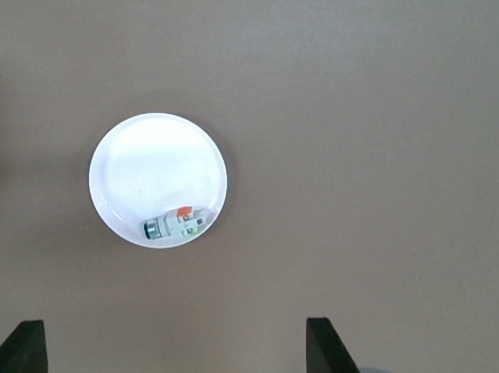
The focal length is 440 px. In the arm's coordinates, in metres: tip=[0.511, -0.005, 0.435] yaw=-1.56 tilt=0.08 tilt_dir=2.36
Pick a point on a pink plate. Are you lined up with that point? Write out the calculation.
Pink plate: at (146, 165)
Going straight down, the gripper lands at: (213, 154)
Error right in the image ≈ -0.090 m
Error up in the image ≈ -0.015 m
Image right, in the arm's axes = (cos(yaw), sin(yaw)) = (cos(-1.56), sin(-1.56)) = (0.011, -1.000)
Image up, in the arm's axes = (-sin(yaw), cos(yaw)) = (1.000, 0.011)
Move = error right × image right + error up × image up = -0.090 × (0.011, -1.000) + (-0.015) × (1.000, 0.011) = (-0.016, 0.090) m
Goal = tip + move = (0.511, -0.005) + (-0.016, 0.090) = (0.495, 0.085) m
Distance to move = √((-0.016)² + 0.090²) = 0.091 m
Lined up (within 0.02 m)? 0.091 ≥ 0.02, so no
